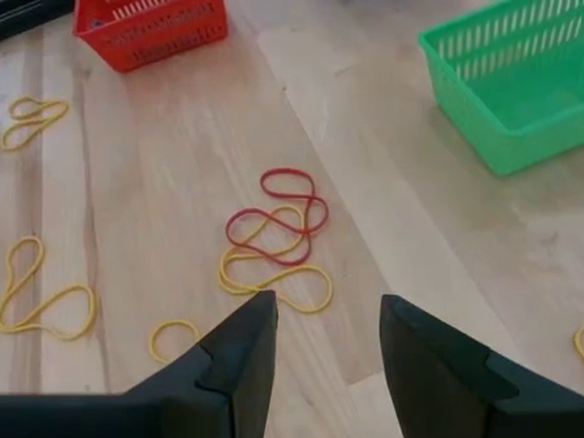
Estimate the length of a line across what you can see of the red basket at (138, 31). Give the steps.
True span ~ 14.0 cm
Edges: (77, 35), (225, 35)
Span in the image = 225 - 77 = 148 px
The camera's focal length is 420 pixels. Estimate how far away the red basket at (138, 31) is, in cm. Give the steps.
Depth = focal length * true span / span in the image = 420 * 14.0 / 148 = 39.7 cm
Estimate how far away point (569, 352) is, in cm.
22.1
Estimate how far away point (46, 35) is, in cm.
52.3
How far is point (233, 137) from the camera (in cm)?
35.8
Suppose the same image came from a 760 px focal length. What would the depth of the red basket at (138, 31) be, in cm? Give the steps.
Depth = focal length * true span / span in the image = 760 * 14.0 / 148 = 71.9 cm
